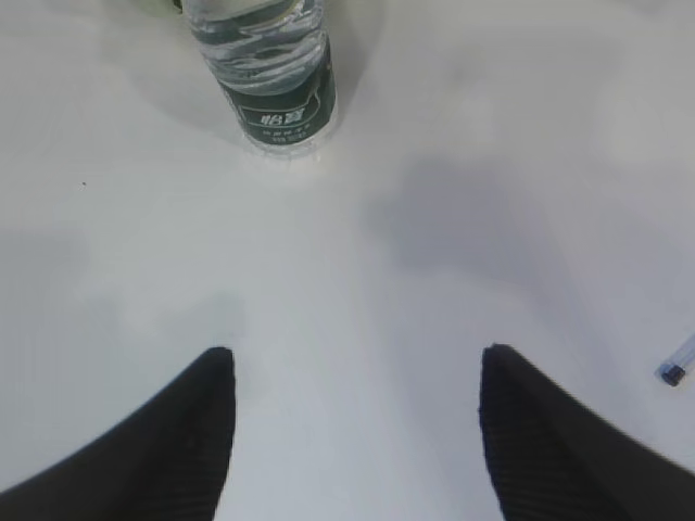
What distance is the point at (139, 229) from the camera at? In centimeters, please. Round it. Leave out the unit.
32
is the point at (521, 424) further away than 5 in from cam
No
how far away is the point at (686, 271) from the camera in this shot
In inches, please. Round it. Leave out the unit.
12
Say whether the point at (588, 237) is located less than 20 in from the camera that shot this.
Yes
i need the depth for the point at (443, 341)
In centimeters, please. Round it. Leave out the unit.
30
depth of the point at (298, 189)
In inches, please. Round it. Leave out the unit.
13
